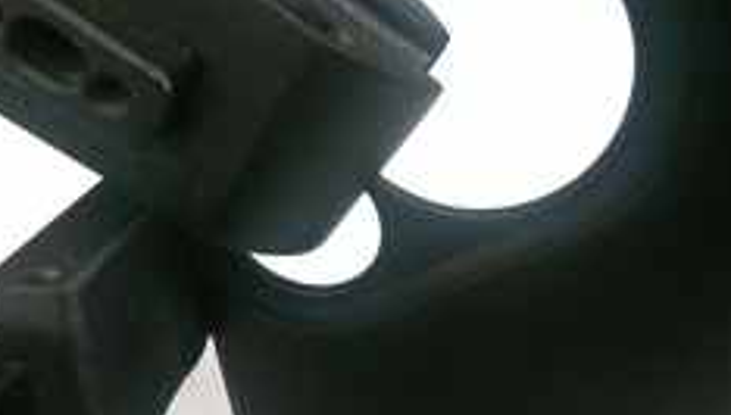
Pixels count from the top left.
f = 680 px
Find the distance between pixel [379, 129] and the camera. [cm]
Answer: 6.1
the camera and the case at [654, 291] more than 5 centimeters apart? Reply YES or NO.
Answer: YES
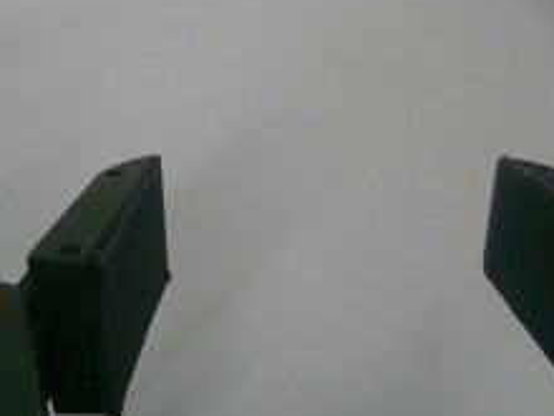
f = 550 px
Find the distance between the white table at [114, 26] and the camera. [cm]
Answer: 19.5
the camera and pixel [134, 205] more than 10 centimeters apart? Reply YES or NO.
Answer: NO
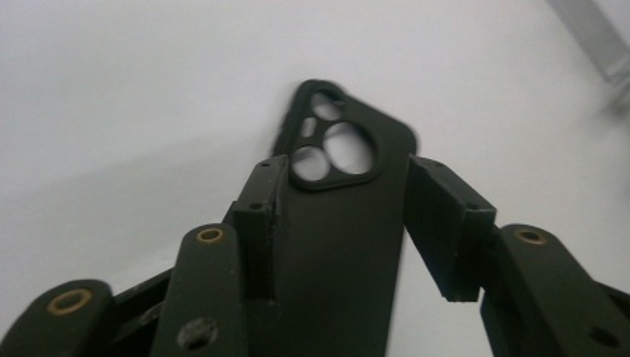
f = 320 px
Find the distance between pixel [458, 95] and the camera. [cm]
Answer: 23.0
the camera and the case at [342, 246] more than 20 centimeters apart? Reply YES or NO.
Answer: NO
